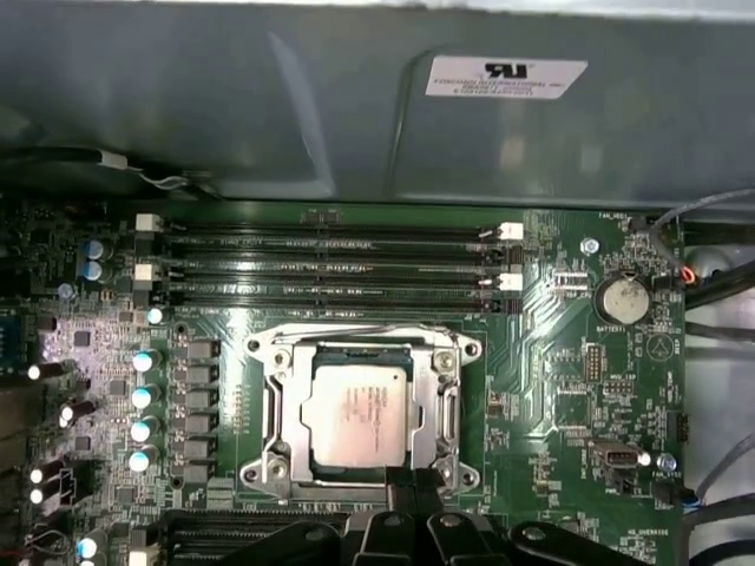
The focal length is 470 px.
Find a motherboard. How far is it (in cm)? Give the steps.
Pixel: (231, 360)
Edges: (343, 205), (343, 522)
Size in pixels = 522 - 205 = 317 px
Real size ≈ 13.7 cm
Distance from the camera = focal length * real size / size in pixels = 470 * 13.7 / 317 = 20.3 cm
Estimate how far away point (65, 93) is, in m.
0.12
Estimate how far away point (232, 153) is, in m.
0.16
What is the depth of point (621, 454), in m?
0.19
